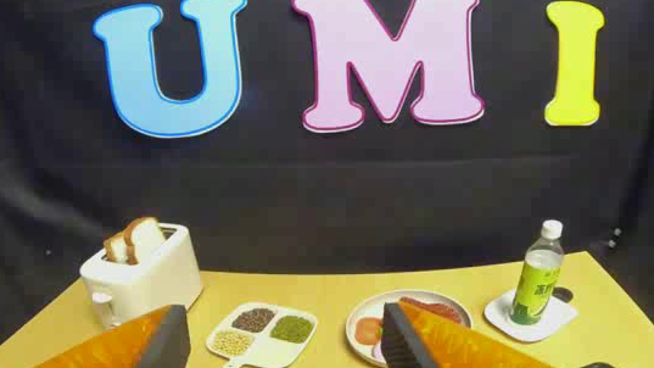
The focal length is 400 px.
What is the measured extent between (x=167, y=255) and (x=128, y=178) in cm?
28.3

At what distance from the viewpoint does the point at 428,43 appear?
0.69m

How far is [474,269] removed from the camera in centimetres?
81.0

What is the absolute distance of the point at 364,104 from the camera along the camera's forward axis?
74.8 centimetres

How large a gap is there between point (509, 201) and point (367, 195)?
33.0 centimetres

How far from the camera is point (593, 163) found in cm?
80.8

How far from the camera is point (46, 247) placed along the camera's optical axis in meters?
0.91

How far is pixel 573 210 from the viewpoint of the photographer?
0.85 metres

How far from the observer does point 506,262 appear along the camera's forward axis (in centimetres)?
90.2

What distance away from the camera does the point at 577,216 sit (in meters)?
0.86

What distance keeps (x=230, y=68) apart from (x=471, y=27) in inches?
18.87

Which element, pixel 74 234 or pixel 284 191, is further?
pixel 74 234

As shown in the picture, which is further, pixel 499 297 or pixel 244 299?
pixel 244 299

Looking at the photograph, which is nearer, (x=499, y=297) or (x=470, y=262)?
(x=499, y=297)

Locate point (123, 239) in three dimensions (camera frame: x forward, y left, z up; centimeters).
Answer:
(62.6, 35.0, -11.7)

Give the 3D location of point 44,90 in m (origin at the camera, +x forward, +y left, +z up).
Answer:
(0.729, 0.648, 0.237)

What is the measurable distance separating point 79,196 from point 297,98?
604 mm
